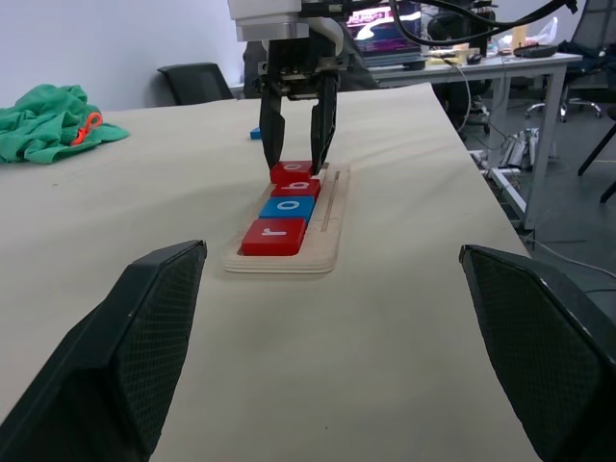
Input: Give me the range from the camera to point [17, 145]. Tell me briefly.
Output: It's about 44.7 cm away.
Input: How far back from the lens is point [218, 264]? Tell me briefly.
Output: I'd say 20.5 cm.
Input: How far is point [218, 264] away from point [195, 284]? Tell me briefly.
Output: I'd say 11.1 cm.
Input: Compute the depth of point [195, 284] in camera coordinates. Tell me briefly.
Output: About 9.6 cm from the camera.
Input: What's the depth of point [152, 293] in this frame? Tell me briefly.
Output: 6.8 cm.
Input: What is the depth value of point [415, 230]? Tell me briefly.
Output: Looks like 22.0 cm.
